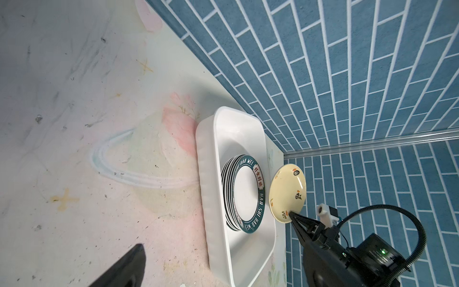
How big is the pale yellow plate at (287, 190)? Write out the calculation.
True size ≈ 15.3 cm
Edge pixels: (287, 164), (287, 222)
Apparent size = 222 - 164 = 58 px
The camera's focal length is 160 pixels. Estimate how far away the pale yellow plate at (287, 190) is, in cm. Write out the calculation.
Depth = focal length * true size / apparent size = 160 * 15.3 / 58 = 42.2 cm
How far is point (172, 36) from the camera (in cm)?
33.2
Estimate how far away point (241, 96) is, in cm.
53.9
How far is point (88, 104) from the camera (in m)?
0.208
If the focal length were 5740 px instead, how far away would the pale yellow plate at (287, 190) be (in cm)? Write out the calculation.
Depth = focal length * true size / apparent size = 5740 * 15.3 / 58 = 1514.2 cm
